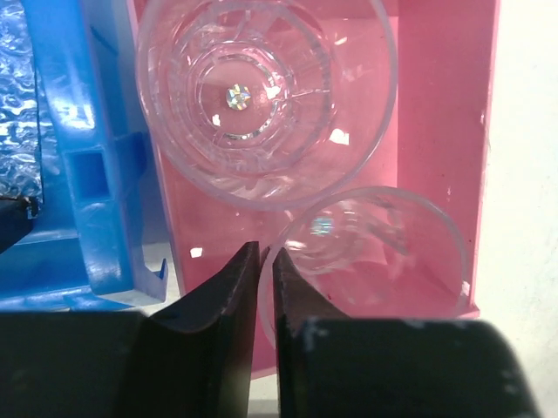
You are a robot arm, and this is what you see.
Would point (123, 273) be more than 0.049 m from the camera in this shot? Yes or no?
Yes.
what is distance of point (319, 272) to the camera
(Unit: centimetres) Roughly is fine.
20 cm.
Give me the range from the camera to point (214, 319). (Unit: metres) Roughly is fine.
0.07 m.
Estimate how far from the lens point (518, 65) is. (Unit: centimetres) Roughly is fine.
24 cm.
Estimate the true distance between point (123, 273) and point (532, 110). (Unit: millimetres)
296 mm.
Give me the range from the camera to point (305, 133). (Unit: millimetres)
202 mm.
